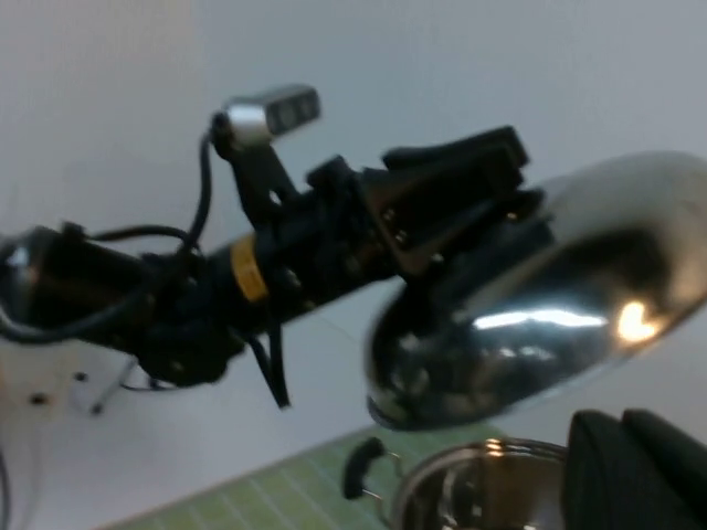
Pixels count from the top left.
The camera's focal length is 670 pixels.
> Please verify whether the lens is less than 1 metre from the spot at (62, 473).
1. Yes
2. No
1
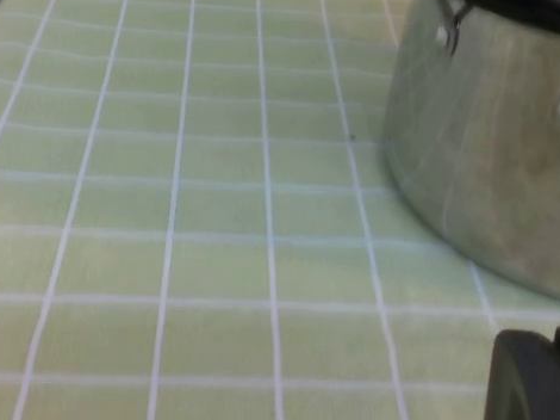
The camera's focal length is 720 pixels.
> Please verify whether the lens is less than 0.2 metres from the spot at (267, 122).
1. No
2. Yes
1
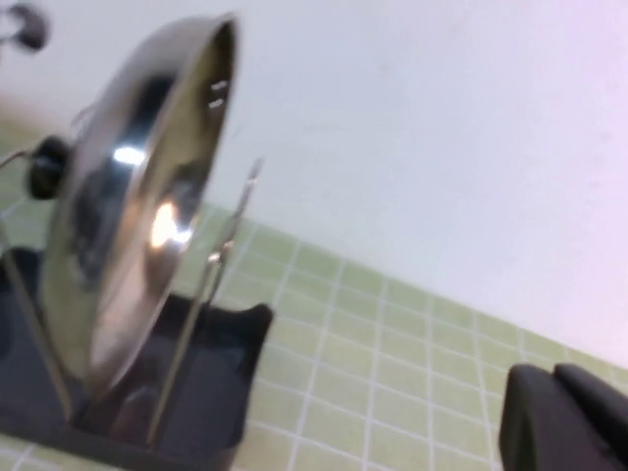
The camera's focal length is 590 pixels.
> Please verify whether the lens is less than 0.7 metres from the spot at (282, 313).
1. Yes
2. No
1
